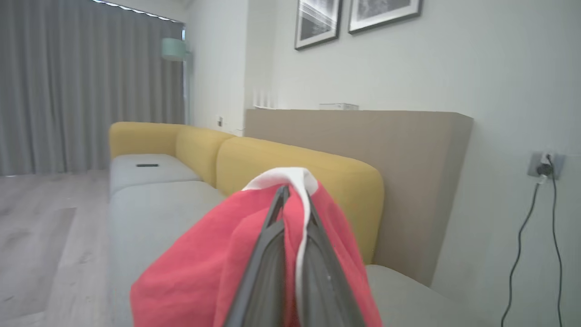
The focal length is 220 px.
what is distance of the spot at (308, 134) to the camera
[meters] 1.30 meters
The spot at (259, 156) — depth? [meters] 1.16 meters
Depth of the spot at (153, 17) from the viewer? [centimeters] 290 centimeters
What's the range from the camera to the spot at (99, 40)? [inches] 102 inches
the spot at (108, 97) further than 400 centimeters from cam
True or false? False
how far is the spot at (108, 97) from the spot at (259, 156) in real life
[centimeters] 288 centimeters
